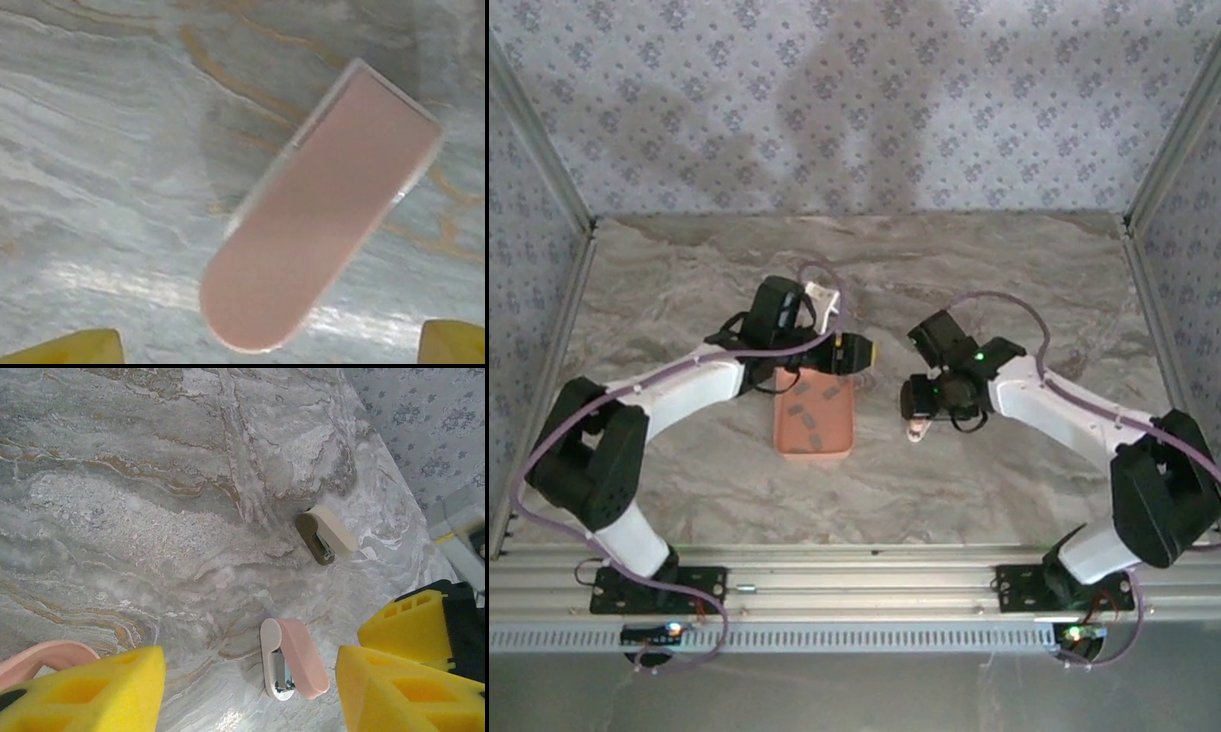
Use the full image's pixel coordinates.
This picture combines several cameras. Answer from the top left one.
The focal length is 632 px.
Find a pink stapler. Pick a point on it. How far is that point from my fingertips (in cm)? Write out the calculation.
Where the fingertips would meet: at (272, 354), depth ≈ 9.3 cm
Pink stapler: at (320, 205), depth ≈ 12.6 cm
Forward = object depth − fingertip depth = 12.6 − 9.3 = 3.3 cm
Right of the fingertips ≈ 1.0 cm
Down from the fingertips ≈ -1.8 cm
Straight-line distance = √(forward² + right² + down²) = √(3.3² + 1.0² + (-1.8)²) = 3.9 cm
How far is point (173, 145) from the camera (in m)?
0.174
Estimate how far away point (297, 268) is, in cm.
12.4
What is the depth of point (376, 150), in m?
0.129
